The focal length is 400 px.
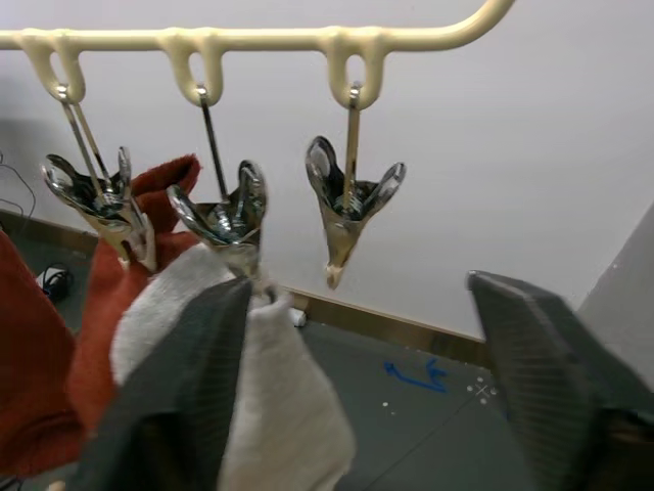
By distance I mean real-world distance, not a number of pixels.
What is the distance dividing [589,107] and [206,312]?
0.734 metres

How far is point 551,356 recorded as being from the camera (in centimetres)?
7.1

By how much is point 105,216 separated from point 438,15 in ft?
2.013

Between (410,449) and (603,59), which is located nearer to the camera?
(603,59)

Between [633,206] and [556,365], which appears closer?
[556,365]

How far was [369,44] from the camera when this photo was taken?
0.134 meters

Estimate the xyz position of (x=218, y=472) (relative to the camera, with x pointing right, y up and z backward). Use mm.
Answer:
(-20, -42, -76)

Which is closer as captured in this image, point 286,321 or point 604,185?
point 286,321

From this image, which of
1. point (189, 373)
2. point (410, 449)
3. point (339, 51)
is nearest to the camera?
point (189, 373)

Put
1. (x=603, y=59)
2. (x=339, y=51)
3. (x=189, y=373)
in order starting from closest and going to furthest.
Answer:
(x=189, y=373)
(x=339, y=51)
(x=603, y=59)

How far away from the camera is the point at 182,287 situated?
143 millimetres

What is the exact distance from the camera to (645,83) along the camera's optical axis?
0.582 m

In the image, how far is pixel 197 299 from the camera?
0.093 m

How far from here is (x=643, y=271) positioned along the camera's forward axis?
0.663m

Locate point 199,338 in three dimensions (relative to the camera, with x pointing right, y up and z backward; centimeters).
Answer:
(-2.3, -1.7, -7.4)

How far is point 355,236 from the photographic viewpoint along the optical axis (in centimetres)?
17.2

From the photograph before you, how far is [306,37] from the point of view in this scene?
13.6 centimetres

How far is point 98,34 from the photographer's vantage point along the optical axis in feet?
0.498

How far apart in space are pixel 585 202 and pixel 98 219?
0.795m

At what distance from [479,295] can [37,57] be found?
190 mm

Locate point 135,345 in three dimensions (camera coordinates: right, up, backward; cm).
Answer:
(-6.6, -3.4, -14.1)

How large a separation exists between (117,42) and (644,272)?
806 millimetres

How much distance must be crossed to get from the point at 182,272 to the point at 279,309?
3.9 cm
